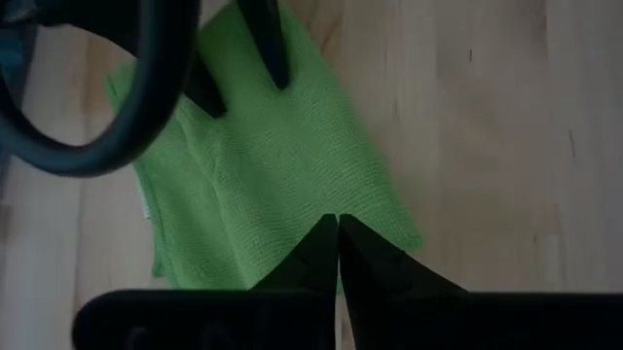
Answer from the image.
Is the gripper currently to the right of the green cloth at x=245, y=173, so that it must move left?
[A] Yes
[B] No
A
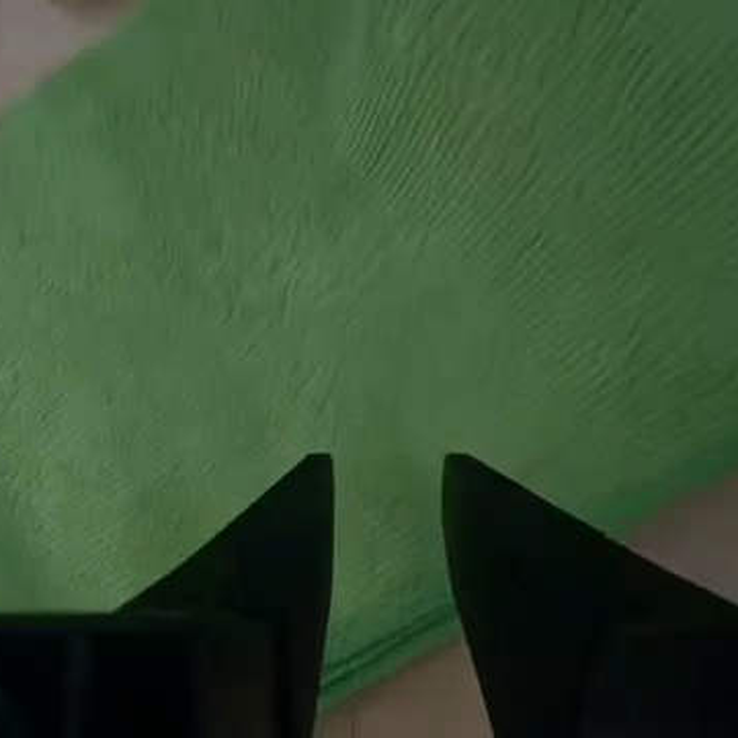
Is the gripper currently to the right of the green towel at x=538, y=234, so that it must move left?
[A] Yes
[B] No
B
